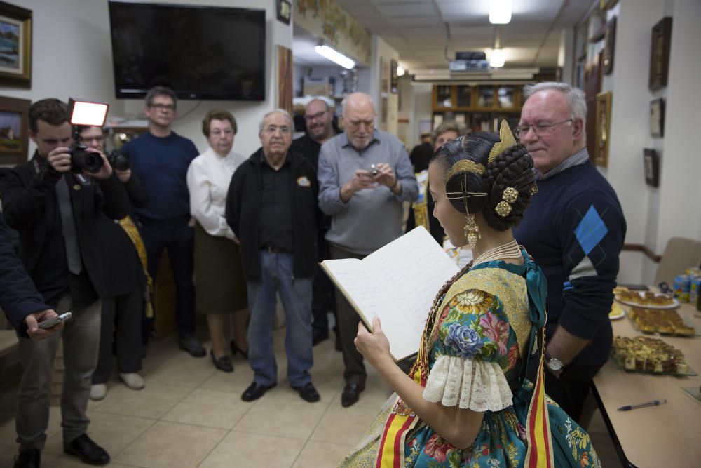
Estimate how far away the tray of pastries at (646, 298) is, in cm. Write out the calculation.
Endpoints: (614, 295), (679, 303)
Physical span ≈ 31.8 cm
Span in pixels = √((679 − 614)² + (303 − 295)²) = 65 px
Focal length ≈ 580 px
Distance from the camera = focal length × physical span / span in pixels = 580 × 31.8 / 65 = 283.8 cm
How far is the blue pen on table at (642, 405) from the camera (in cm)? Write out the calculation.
Endpoints: (617, 409), (667, 401)
Physical span ≈ 15.5 cm
Span in pixels = √((667 − 617)² + (409 − 401)²) = 51 px
Distance from the camera = focal length × physical span / span in pixels = 580 × 15.5 / 51 = 176.3 cm
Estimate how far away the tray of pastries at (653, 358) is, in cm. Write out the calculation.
Endpoints: (613, 362), (694, 371)
Physical span ≈ 28.6 cm
Span in pixels = √((694 − 613)² + (371 − 362)²) = 81 px
Distance from the camera = focal length × physical span / span in pixels = 580 × 28.6 / 81 = 204.8 cm
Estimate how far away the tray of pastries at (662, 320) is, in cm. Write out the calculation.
Endpoints: (631, 323), (694, 327)
Physical span ≈ 26.9 cm
Span in pixels = √((694 − 631)² + (327 − 323)²) = 63 px
Distance from the camera = focal length × physical span / span in pixels = 580 × 26.9 / 63 = 247.7 cm
